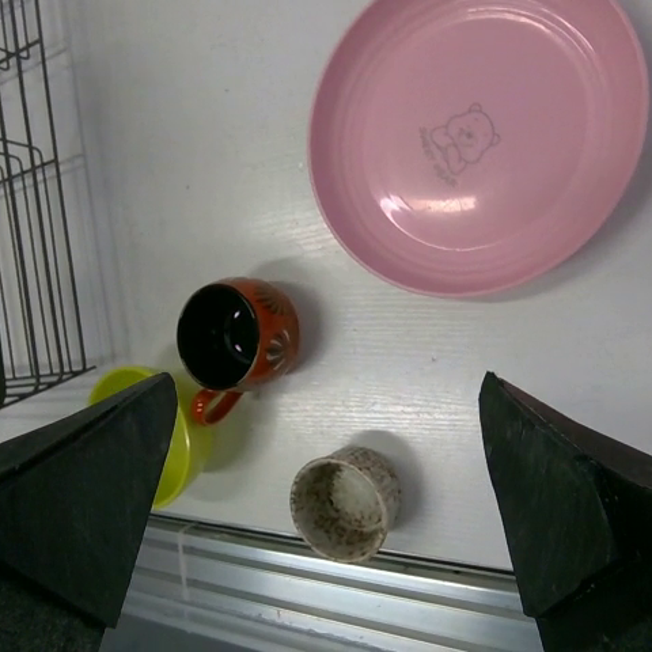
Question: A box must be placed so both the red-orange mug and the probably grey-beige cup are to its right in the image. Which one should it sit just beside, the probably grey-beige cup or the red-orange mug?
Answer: the red-orange mug

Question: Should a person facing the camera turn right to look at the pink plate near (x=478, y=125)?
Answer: no

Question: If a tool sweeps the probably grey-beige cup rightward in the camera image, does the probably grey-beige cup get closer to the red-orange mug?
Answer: no

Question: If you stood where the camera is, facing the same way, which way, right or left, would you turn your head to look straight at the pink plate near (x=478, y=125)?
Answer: right

